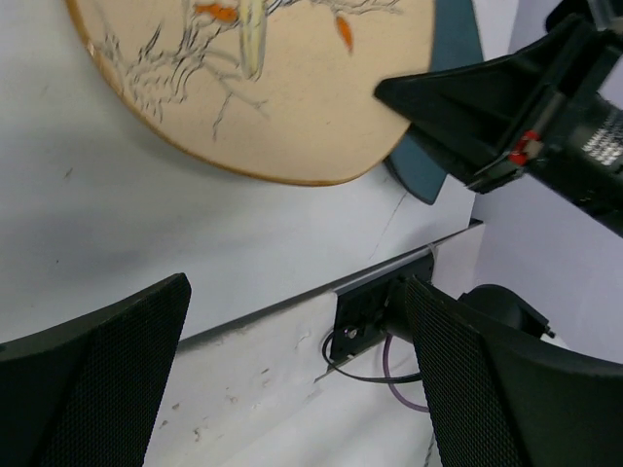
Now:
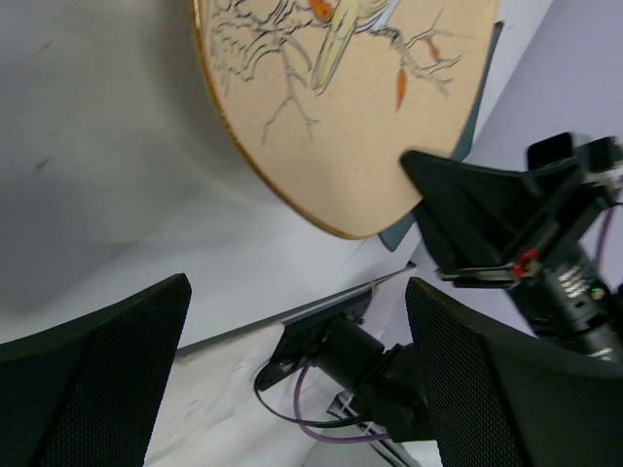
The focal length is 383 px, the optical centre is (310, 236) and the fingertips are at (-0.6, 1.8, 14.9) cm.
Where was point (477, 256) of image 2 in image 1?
[479, 157]
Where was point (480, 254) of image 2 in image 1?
[481, 154]
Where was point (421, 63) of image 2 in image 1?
[357, 1]
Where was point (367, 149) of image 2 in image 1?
[332, 101]
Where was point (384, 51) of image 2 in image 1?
[307, 11]
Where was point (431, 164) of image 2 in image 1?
[406, 85]
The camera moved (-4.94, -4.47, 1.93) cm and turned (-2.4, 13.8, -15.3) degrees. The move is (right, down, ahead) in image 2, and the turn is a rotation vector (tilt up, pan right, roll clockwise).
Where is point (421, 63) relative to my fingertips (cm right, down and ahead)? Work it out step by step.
In image 1: (357, 1)
Lens distortion: small
Without the rotation = (357, 1) rotated by (2.4, -13.8, 15.3) degrees = (329, -8)
Parallax in x = 329 - 421 = -92 px
Pixels from centre = 329 - 310 = 19 px
Depth = (focal length * move right - pixels from centre * move ahead) / parallax = (383 * (-4.94) - 19 * 1.93) / (-92) = (-1892.02 - 36.67) / (-92) = -1928.69 / (-92) = 21.0 cm
Right of the camera: about 6.2 cm
Down from the camera: about -9.6 cm
Offset = (right, down, depth) - fingertips = (6.2, -9.6, 21.0) - (-0.6, 1.8, 14.9) = (6.8, -11.4, 6.1) cm
Is that point where the fingertips would close? no
